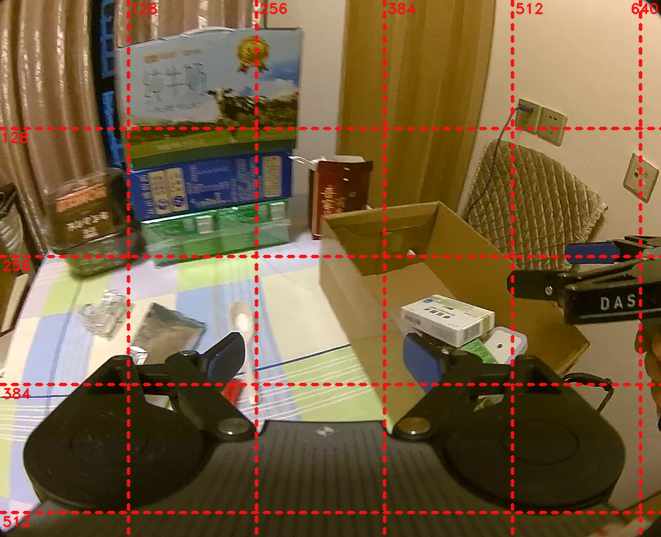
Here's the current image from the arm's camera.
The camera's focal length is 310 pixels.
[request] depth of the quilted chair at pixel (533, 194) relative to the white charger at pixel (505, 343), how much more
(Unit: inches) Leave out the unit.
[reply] 12.4
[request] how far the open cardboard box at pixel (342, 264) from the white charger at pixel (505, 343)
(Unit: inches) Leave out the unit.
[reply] 9.6
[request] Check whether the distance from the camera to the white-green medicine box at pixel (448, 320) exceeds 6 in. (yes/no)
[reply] Yes
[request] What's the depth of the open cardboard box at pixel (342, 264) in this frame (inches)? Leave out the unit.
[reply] 14.7
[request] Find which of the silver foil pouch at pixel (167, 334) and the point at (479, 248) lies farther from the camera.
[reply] point at (479, 248)
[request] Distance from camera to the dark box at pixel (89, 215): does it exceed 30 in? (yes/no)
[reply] No
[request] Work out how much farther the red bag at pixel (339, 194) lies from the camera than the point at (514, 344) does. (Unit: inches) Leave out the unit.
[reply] 7.5
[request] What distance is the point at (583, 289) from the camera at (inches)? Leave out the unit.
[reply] 4.4
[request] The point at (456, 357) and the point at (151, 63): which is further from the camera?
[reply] point at (151, 63)
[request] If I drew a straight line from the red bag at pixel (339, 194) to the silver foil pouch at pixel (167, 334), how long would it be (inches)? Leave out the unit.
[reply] 14.0
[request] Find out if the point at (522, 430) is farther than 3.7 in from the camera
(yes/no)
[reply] No
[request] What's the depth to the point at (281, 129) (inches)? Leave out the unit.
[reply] 17.3
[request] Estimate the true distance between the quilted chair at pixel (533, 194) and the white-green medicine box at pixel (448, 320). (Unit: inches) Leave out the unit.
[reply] 21.9
